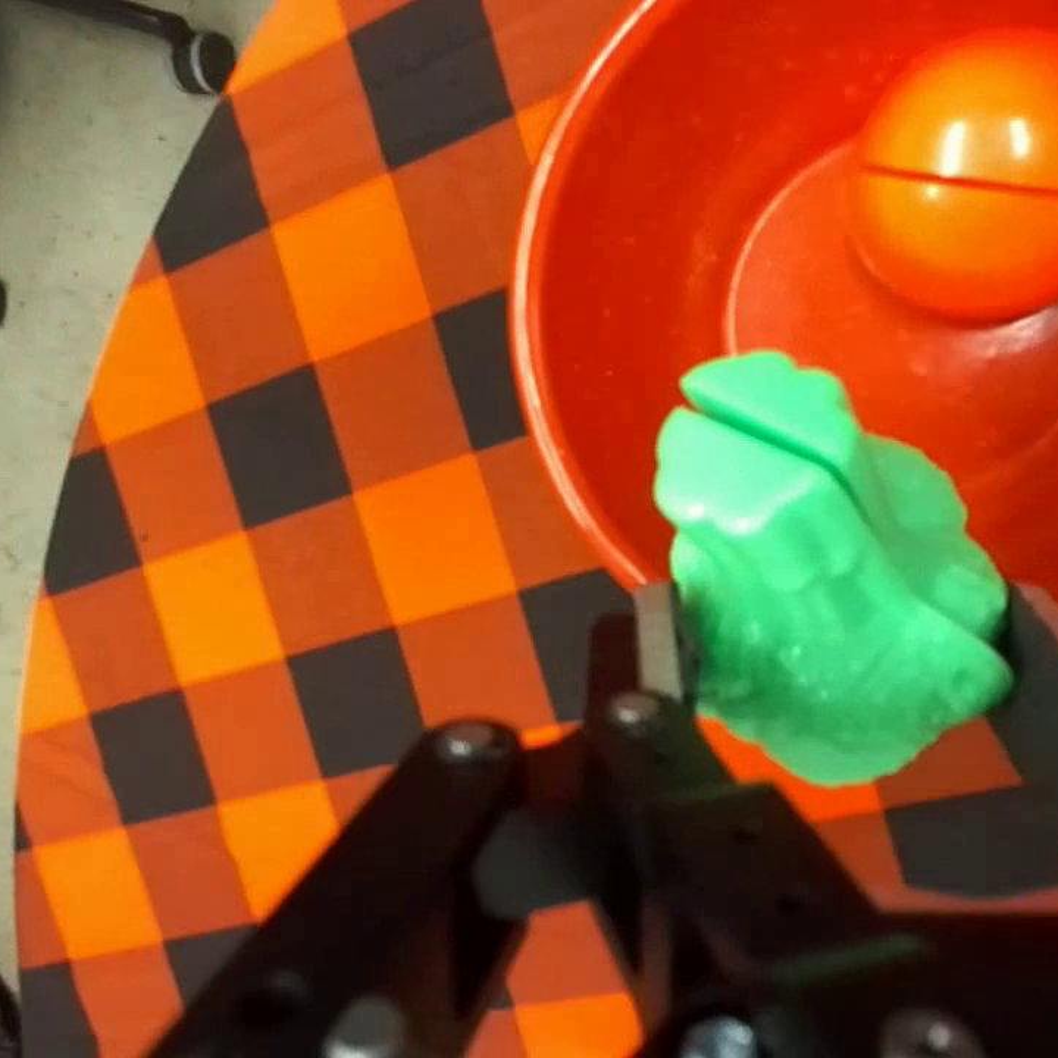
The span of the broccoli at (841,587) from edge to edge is 0.044 m.
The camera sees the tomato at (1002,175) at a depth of 0.210 m.
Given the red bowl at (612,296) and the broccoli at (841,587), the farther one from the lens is the red bowl.
